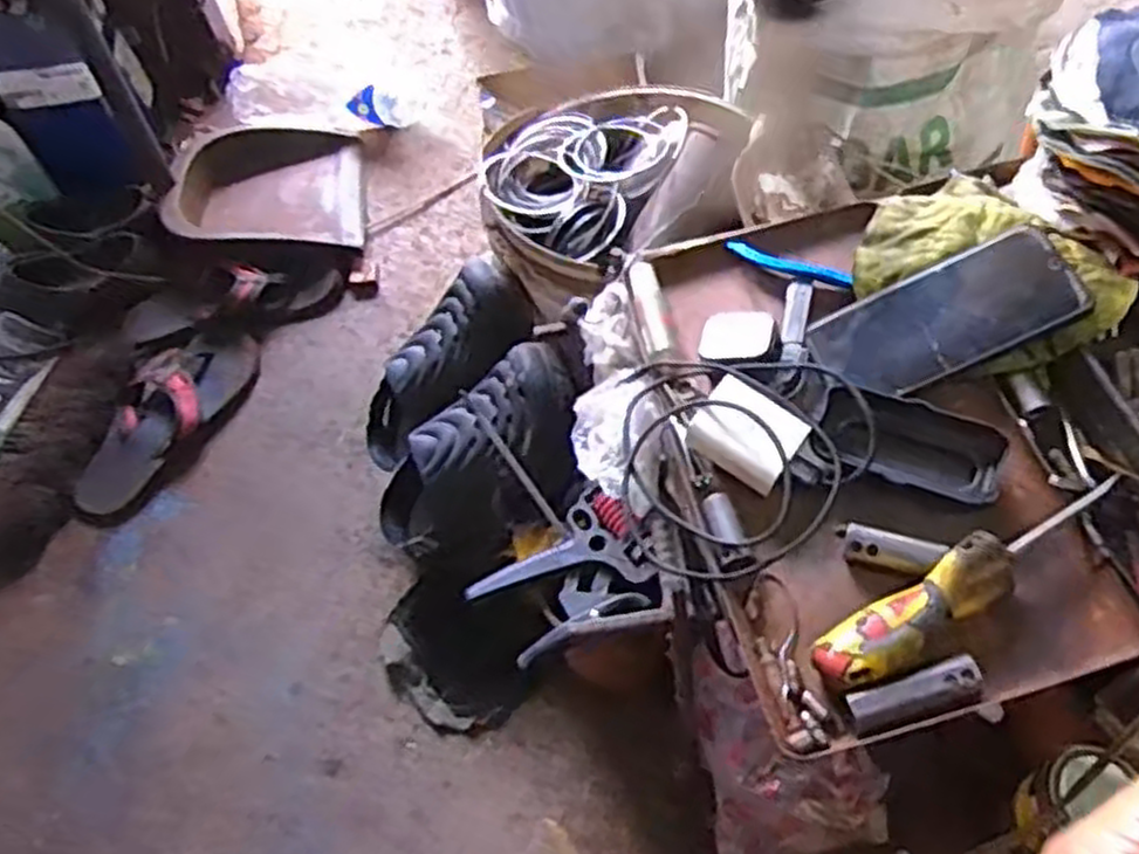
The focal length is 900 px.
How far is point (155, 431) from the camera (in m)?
0.995
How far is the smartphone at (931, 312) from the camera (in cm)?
58.6
